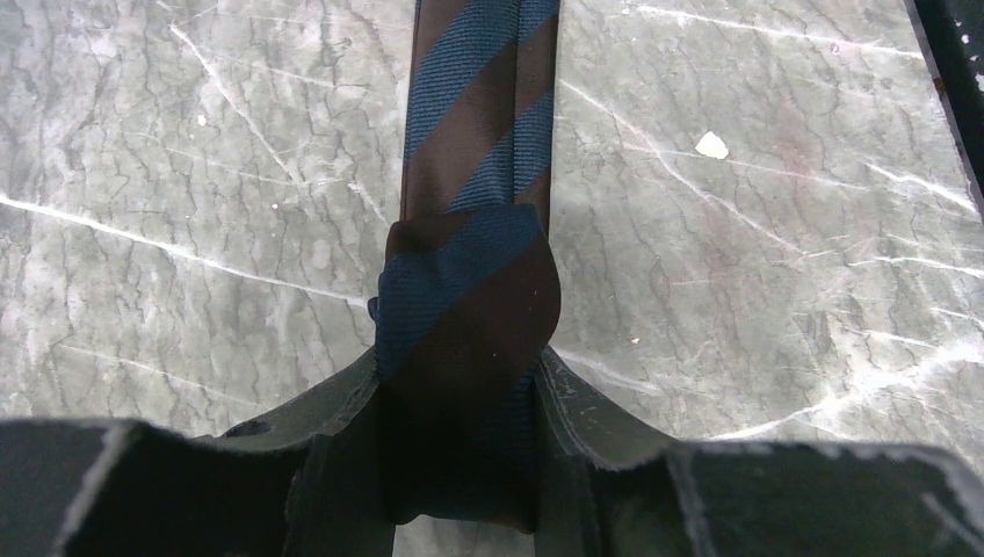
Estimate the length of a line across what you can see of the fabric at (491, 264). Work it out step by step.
Real size ≈ 4.1 cm
Opposite edges: (385, 264), (554, 264)
Apparent size = 554 - 385 = 169 px
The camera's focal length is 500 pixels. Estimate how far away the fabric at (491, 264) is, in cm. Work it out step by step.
Depth = focal length · real size / apparent size = 500 · 4.1 / 169 = 12.1 cm
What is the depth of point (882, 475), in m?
0.03
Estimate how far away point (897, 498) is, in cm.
3.1
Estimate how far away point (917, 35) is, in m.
0.16
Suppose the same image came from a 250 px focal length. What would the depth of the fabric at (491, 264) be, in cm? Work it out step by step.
Depth = focal length · real size / apparent size = 250 · 4.1 / 169 = 6.1 cm
